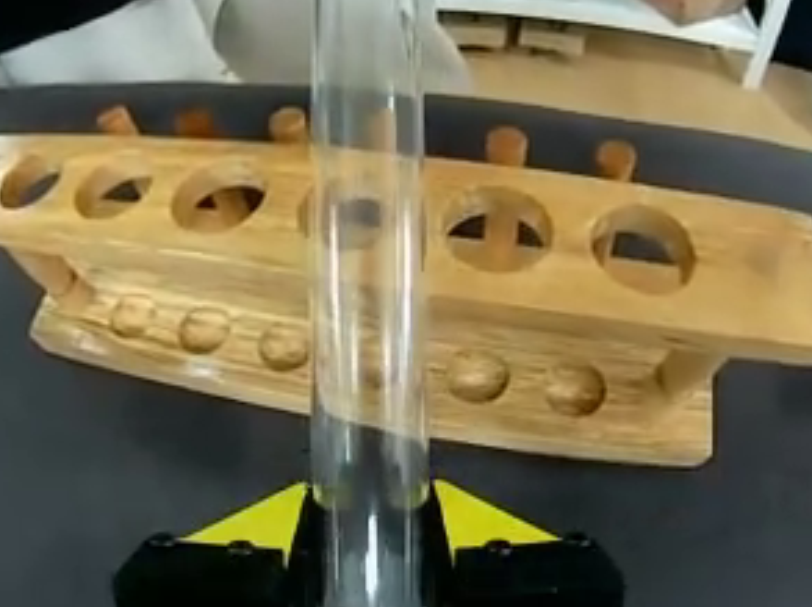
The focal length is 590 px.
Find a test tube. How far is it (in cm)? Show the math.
Location: (364, 220)
Edges: (315, 366), (426, 365)
Size in pixels = √((426 - 315)² + (366 - 365)²) = 111 px
Actual size ≈ 1.9 cm
Depth = focal length × actual size / size in pixels = 590 × 1.9 / 111 = 10.1 cm
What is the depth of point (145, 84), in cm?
28.4
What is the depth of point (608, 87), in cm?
136.2
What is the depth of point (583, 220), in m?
0.110
